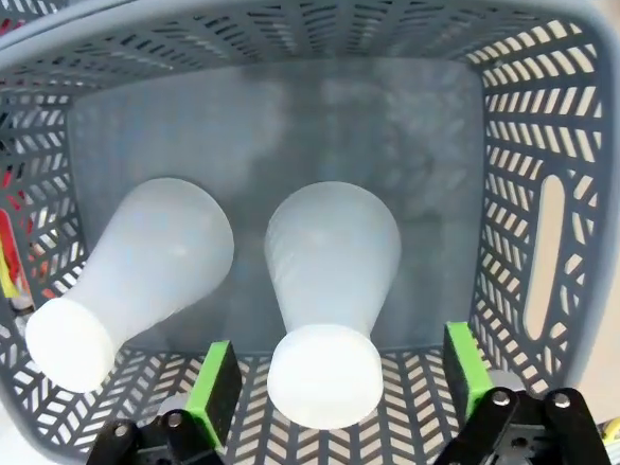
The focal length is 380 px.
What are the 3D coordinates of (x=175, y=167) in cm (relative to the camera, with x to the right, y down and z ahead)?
(-8.7, -4.2, 23.6)

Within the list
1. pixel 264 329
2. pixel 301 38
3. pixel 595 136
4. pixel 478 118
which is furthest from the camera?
pixel 264 329

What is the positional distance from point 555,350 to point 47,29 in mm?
247

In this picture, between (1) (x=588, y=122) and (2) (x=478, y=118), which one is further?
(2) (x=478, y=118)

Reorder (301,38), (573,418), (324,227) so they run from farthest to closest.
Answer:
(324,227)
(301,38)
(573,418)

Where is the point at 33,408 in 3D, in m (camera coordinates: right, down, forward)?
(-0.178, 0.113, 0.183)

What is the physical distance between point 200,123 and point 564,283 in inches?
8.60

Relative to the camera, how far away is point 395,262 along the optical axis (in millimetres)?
224

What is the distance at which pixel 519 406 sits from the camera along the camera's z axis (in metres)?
0.088

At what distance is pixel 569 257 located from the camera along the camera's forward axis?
0.139 m

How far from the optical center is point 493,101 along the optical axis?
20.1cm

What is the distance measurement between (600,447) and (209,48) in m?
0.208

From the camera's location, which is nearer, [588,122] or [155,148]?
[588,122]

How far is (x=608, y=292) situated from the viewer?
0.118 meters

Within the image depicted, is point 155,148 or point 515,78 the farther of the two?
point 155,148

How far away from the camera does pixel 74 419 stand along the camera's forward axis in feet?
0.653

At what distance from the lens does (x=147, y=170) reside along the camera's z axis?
23.8 cm

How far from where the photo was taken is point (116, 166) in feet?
0.782

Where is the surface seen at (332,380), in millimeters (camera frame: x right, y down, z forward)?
(7, 47, 116)

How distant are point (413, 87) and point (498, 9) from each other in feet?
0.360

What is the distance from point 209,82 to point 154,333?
192 mm

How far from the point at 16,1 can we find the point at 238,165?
18.8 cm

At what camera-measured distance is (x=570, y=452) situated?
0.065 metres
